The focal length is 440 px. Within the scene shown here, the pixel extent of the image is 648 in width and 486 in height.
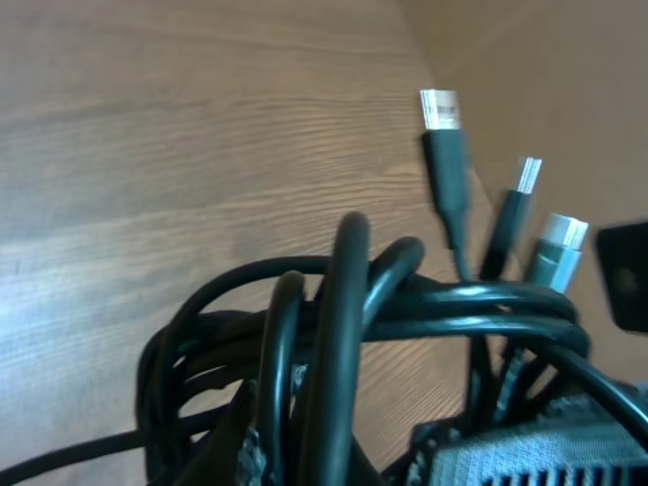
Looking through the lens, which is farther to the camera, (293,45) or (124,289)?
(293,45)

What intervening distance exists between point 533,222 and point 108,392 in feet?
2.301

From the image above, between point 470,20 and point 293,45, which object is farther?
point 470,20

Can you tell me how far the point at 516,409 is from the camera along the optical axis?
132 millimetres

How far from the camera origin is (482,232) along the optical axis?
29.89 inches

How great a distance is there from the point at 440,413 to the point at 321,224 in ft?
0.911

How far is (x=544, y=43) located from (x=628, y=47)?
0.357 ft

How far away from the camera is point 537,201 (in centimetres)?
75.6

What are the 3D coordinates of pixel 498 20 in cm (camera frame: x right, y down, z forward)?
(28.2, -36.0, 72.9)

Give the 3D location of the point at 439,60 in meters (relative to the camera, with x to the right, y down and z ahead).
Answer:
(0.209, -0.333, 0.813)

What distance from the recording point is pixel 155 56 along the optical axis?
1.523 ft

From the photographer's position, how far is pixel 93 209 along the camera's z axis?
371mm

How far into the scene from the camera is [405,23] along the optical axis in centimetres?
83.8

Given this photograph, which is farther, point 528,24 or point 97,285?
point 528,24

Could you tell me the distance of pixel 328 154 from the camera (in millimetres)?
584

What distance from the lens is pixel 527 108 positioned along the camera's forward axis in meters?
0.732

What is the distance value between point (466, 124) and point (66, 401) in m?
0.743
